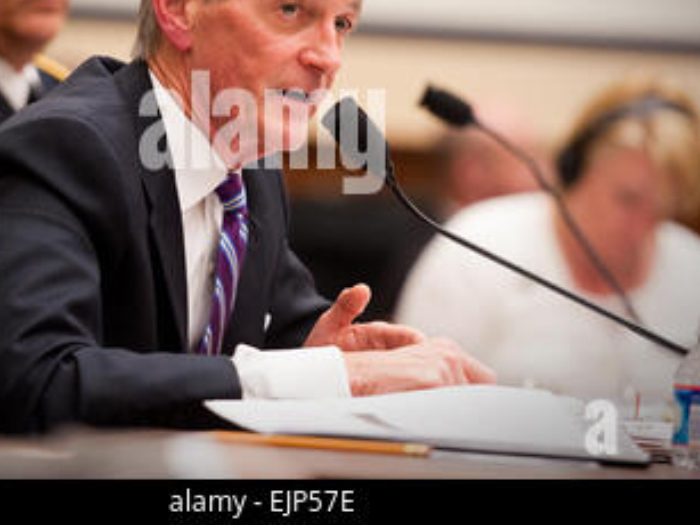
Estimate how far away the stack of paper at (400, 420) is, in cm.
374.1
